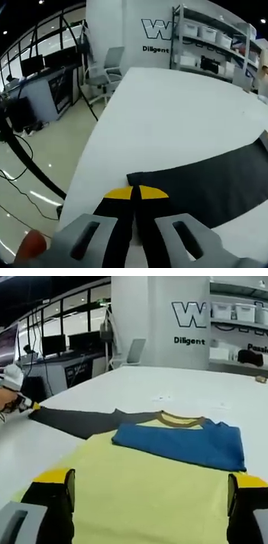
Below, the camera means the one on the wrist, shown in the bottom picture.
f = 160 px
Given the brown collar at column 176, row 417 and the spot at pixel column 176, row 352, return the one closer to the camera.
the brown collar at column 176, row 417

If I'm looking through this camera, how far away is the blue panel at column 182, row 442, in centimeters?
34.2 cm

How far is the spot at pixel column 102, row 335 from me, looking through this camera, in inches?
98.8 in

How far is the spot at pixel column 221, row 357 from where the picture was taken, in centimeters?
178.4 cm

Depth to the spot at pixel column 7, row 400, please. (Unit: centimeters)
38.6 cm

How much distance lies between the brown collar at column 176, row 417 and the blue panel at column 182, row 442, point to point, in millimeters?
120 mm

